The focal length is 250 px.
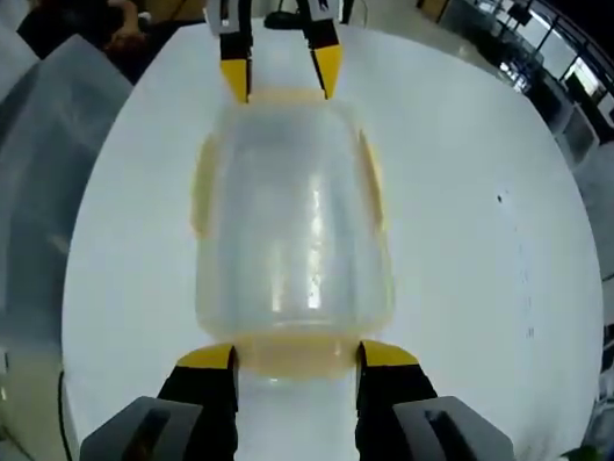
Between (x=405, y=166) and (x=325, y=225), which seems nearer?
(x=325, y=225)

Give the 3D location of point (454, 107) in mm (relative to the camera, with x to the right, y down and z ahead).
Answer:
(285, -233, 366)

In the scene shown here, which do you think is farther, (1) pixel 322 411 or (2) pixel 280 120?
(2) pixel 280 120

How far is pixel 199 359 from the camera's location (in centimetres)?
8.4

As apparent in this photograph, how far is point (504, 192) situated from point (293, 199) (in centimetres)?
35.1

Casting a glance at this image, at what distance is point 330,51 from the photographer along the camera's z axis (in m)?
0.150

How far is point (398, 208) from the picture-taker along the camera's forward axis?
0.851 feet

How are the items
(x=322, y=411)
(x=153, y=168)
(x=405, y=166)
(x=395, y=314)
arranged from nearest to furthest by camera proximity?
1. (x=322, y=411)
2. (x=395, y=314)
3. (x=153, y=168)
4. (x=405, y=166)

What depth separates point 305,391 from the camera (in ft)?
0.598

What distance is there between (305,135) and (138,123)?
24.0cm

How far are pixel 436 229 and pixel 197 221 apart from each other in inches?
10.12

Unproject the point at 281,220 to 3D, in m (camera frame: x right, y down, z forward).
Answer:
(-0.021, -0.009, 0.206)

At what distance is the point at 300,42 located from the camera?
376mm

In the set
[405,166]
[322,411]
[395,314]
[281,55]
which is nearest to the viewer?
[322,411]

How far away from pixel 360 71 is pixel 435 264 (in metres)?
0.335

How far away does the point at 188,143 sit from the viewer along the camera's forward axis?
257mm

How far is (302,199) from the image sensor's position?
8.45 inches

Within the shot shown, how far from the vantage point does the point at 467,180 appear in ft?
0.968

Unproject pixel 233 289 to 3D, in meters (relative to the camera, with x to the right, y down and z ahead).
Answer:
(-0.057, 0.047, 0.184)

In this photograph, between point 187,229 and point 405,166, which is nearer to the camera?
point 187,229

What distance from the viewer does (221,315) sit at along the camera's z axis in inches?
7.09

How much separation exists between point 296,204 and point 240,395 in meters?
0.177

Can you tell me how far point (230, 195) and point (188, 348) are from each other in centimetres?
14.4
